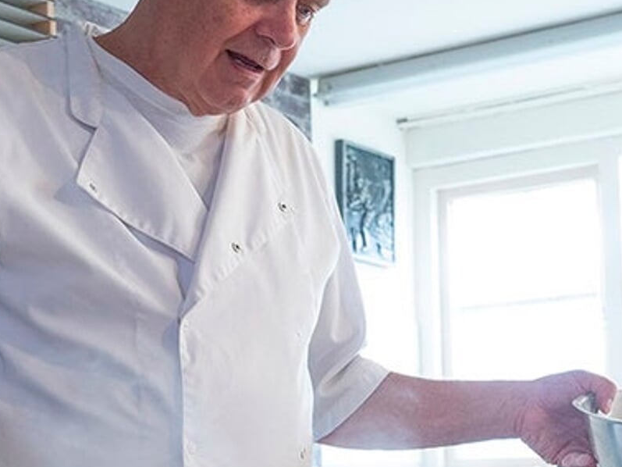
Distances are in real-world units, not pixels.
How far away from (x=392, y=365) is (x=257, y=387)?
4.36 metres

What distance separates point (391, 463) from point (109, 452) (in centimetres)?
441

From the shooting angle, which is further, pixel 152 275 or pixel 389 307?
pixel 389 307

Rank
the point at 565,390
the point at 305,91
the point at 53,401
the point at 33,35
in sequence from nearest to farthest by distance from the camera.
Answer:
1. the point at 53,401
2. the point at 565,390
3. the point at 33,35
4. the point at 305,91

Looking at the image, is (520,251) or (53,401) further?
(520,251)

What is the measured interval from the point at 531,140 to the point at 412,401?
427cm

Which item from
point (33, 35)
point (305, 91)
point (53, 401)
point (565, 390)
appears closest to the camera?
point (53, 401)

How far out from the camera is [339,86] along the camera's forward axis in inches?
215

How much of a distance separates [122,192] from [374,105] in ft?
14.7

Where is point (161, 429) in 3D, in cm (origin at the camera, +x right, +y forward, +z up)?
(-15, 140, -20)

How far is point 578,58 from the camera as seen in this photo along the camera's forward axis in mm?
5267

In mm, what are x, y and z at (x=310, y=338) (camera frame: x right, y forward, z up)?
(-1, 1604, -121)

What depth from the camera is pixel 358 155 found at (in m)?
5.80

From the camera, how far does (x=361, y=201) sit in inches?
227

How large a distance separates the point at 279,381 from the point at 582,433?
15.2 inches

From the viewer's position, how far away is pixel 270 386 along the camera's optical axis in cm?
150

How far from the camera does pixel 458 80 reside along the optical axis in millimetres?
5441

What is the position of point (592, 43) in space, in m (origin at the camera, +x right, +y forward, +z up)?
(0.99, 4.87, 0.67)

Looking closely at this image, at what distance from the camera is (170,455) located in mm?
1400

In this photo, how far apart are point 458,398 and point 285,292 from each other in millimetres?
275

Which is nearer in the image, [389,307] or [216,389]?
[216,389]

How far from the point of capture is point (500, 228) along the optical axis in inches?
240

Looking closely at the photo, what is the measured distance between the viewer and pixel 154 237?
4.78 ft
